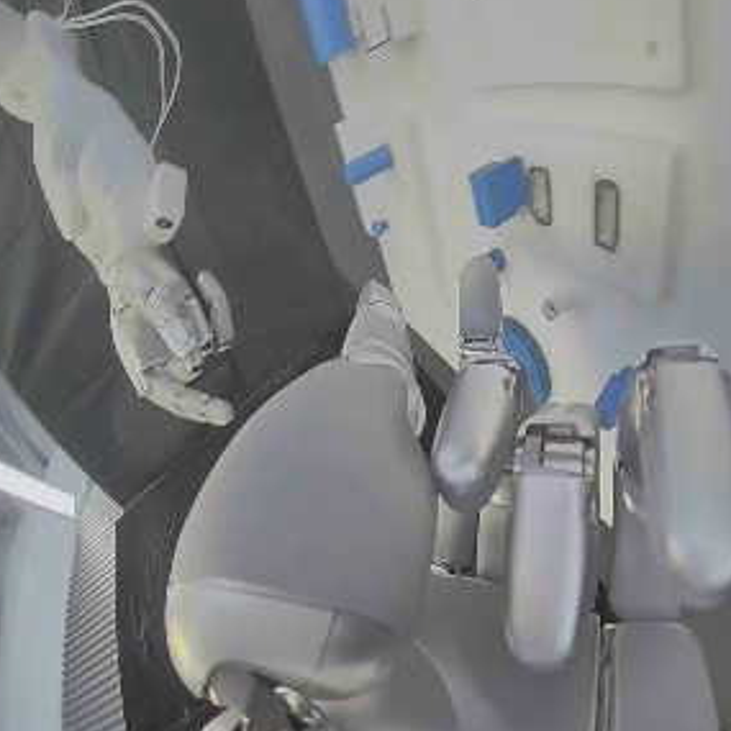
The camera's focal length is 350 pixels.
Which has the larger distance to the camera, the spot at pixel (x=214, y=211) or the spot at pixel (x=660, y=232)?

Probably the spot at pixel (x=214, y=211).

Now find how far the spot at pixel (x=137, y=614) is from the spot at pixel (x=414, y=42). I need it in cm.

Roughly 132.9 centimeters in a straight line.

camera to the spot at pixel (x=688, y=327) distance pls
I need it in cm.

It's roughly 9.7 centimeters from the lens.

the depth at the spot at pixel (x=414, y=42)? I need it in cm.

Depth: 17.6 centimeters.

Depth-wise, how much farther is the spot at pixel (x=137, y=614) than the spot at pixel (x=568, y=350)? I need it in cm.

It's 72.3 centimeters deeper.

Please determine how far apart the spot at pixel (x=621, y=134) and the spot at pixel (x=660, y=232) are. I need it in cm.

The distance is about 3.1 centimeters.

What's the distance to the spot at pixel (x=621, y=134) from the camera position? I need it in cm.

9.1 centimeters.

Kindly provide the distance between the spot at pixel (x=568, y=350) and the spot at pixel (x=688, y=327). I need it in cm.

Roughly 8.4 centimeters in a straight line.

